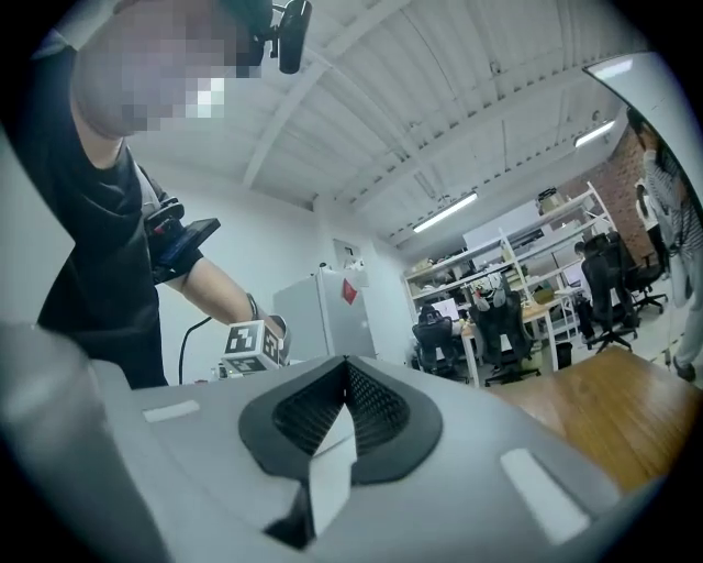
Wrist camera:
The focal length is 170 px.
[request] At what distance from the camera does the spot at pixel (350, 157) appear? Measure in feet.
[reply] 5.5 feet
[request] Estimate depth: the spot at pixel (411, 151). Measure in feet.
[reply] 5.3 feet
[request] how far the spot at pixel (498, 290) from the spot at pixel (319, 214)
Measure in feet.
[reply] 6.8 feet
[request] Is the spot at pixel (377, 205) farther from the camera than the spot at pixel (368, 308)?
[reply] Yes
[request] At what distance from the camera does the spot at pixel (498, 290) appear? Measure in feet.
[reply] 3.8 feet
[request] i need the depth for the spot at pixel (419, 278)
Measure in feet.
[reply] 10.5 feet
